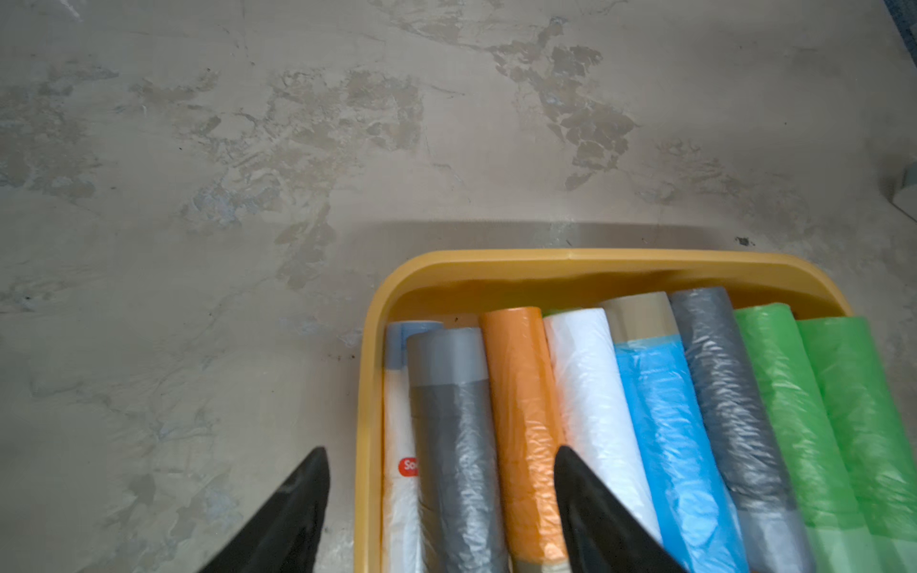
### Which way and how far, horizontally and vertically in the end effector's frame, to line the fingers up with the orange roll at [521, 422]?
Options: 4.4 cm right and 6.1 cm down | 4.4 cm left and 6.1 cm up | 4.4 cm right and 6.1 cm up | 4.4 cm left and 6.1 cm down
4.4 cm right and 6.1 cm down

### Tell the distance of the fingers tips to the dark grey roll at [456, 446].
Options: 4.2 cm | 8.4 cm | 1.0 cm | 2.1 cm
8.4 cm

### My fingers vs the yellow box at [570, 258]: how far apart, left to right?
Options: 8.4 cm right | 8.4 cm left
8.4 cm right

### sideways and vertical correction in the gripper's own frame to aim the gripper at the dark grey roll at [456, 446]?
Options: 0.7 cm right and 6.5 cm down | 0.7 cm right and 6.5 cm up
0.7 cm right and 6.5 cm down

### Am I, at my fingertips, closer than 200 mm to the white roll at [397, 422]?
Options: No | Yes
Yes

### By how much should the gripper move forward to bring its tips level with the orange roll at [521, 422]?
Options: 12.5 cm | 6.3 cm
6.3 cm

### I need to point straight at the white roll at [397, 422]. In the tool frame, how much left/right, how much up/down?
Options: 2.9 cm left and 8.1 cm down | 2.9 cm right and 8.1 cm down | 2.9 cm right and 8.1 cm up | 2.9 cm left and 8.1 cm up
2.9 cm left and 8.1 cm down

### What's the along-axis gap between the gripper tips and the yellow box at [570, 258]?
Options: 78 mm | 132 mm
132 mm

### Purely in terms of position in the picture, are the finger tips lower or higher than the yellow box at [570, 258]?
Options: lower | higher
lower

